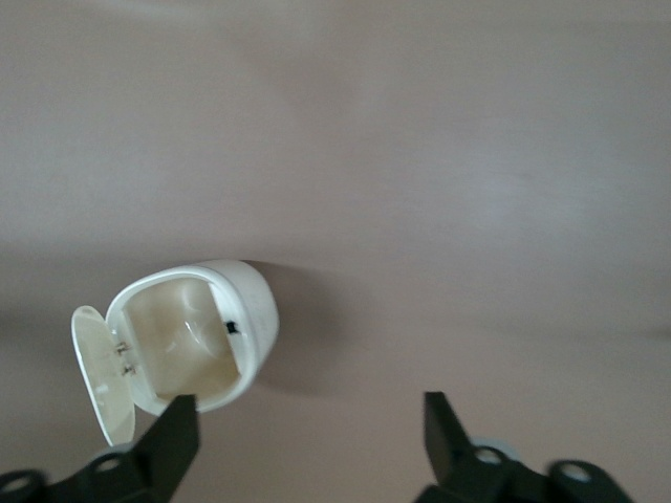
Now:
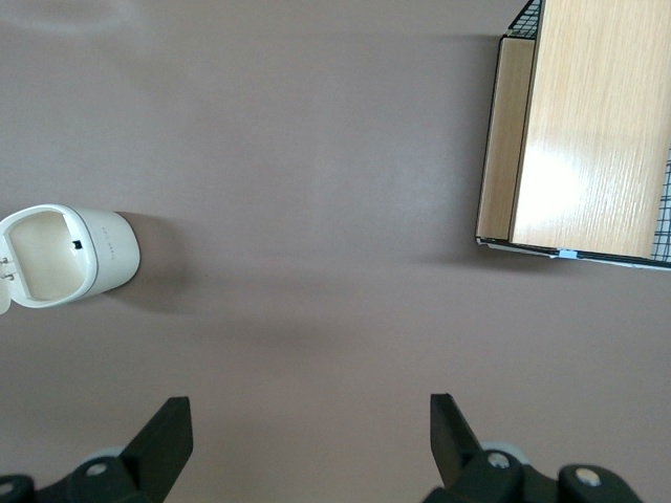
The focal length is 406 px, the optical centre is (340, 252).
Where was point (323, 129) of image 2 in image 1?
[536, 151]
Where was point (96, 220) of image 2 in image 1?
[244, 285]
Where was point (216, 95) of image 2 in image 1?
[387, 105]
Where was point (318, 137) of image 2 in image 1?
[528, 163]
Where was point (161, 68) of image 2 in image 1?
[311, 67]
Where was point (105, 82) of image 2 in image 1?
[232, 86]
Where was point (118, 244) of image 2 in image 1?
[265, 313]
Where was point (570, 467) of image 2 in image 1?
on the gripper
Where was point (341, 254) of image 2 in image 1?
[553, 319]
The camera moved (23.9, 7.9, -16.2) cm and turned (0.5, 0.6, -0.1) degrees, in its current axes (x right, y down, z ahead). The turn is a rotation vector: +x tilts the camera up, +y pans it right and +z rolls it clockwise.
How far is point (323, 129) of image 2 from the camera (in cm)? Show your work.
Same point in image 1: (536, 151)
Lens distortion: small
Corrected for the turn = (536, 151) rotated by (-0.5, -0.6, 0.1) degrees = (531, 156)
Shift in x = 531 - 323 = 208 px
Pixels from centre = 531 - 340 = 191 px
Depth = (focal length * move right - pixels from centre * move ahead) / shift = (406 * 23.9 - 191 * (-16.2)) / 208 = (9703.4 - (-3094.2)) / 208 = 12797.6 / 208 = 61.5 cm
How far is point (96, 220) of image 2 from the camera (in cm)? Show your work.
Same point in image 1: (244, 285)
Lens distortion: small
Corrected for the turn = (244, 285) rotated by (-0.5, -0.6, 0.1) degrees = (239, 288)
Shift in x = 239 - 96 = 143 px
Pixels from centre = 239 - 340 = -101 px
Depth = (focal length * move right - pixels from centre * move ahead) / shift = (406 * 23.9 - (-101) * (-16.2)) / 143 = (9703.4 - 1636.2) / 143 = 8067.2 / 143 = 56.4 cm
